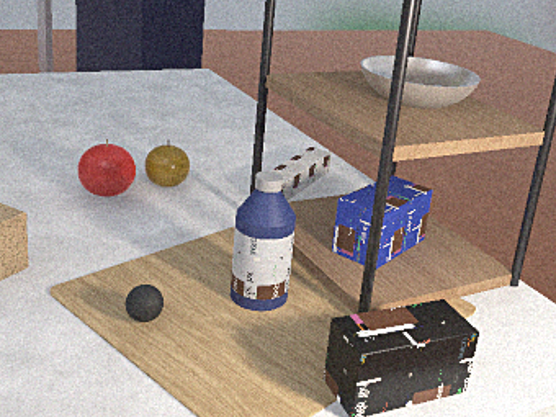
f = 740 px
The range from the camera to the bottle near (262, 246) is 81 centimeters.
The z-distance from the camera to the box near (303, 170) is 116 centimeters.
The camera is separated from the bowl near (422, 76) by 98 centimeters.
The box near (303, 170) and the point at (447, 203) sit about 183 centimeters from each other.
